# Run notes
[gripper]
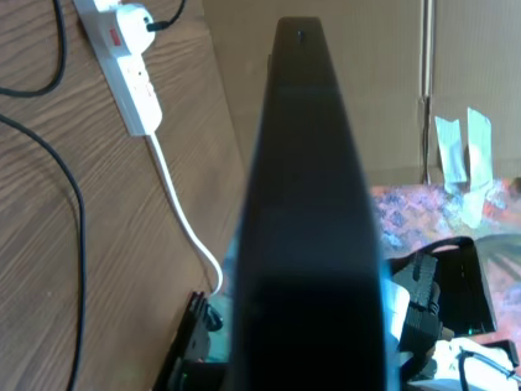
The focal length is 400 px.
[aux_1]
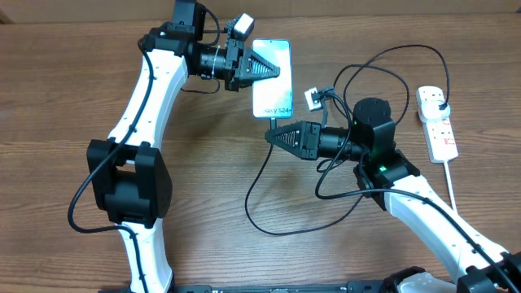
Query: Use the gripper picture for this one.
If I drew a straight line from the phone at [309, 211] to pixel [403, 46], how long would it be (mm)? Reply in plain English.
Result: About 847mm.
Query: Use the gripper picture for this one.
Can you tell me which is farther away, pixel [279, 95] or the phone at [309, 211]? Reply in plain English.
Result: It's pixel [279, 95].
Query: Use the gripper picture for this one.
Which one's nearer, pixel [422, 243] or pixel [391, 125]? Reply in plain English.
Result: Pixel [391, 125] is closest.
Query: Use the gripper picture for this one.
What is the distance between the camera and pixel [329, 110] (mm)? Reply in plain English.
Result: The camera is 75mm from pixel [329, 110].
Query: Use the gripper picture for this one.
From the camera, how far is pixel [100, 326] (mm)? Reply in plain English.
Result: Its depth is about 454mm.
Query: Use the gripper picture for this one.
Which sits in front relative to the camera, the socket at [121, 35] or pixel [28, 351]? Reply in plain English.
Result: That's pixel [28, 351].
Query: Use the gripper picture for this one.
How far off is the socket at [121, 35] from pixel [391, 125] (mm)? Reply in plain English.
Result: The distance is about 620mm.
